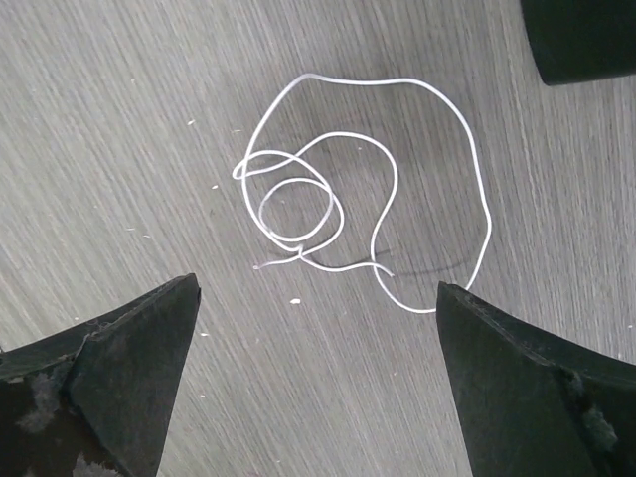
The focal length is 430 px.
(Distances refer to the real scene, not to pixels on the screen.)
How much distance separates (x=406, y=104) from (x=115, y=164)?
15.3 cm

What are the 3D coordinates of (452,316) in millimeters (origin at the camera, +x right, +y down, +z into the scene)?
(41, 24, 130)

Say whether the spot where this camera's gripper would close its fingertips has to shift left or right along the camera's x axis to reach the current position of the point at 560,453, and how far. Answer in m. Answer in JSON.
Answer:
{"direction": "right", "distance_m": 0.042}

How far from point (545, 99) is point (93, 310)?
10.87 inches

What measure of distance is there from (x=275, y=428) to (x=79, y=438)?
0.237m

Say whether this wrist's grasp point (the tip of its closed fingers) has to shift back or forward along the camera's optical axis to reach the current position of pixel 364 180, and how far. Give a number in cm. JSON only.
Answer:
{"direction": "forward", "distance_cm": 7.7}

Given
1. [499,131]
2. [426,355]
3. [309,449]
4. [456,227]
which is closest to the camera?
[499,131]

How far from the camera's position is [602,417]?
61 millimetres

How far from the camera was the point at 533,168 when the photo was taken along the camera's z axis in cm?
22.2

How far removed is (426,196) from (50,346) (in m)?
0.187

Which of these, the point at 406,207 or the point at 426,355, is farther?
the point at 426,355

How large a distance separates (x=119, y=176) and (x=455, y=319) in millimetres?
186

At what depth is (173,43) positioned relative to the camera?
0.663ft

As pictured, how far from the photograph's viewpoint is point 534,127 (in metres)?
0.213

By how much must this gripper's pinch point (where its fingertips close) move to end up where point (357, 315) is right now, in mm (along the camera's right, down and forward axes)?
(25, 29, 109)

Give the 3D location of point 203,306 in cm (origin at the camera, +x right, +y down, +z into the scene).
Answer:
(-6.9, 4.1, 25.8)

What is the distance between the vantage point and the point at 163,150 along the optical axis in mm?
222

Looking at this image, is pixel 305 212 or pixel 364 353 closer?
pixel 305 212

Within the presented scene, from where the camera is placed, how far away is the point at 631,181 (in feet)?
0.733

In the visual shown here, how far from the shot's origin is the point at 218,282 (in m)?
0.252

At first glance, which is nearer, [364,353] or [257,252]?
[257,252]

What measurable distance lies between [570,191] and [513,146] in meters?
0.042

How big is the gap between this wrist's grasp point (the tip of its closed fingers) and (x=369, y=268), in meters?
0.101

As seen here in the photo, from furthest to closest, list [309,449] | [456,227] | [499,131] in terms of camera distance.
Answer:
[309,449], [456,227], [499,131]

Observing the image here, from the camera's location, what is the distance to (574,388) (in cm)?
6.7

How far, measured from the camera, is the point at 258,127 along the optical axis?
8.41 inches

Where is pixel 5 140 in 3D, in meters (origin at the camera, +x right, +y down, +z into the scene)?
(-0.161, -0.050, 0.221)
